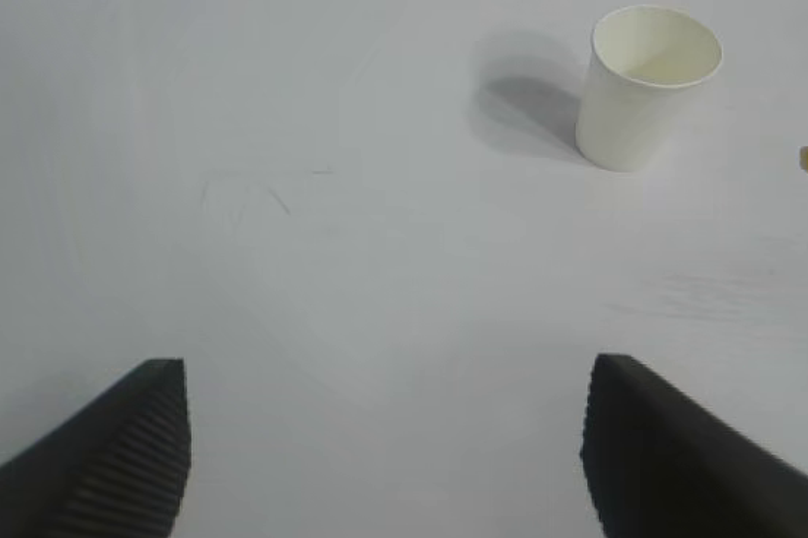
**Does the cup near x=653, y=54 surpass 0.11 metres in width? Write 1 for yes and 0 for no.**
0

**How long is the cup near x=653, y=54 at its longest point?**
About 0.098 metres.

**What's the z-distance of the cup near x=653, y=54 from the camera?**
About 0.465 metres.

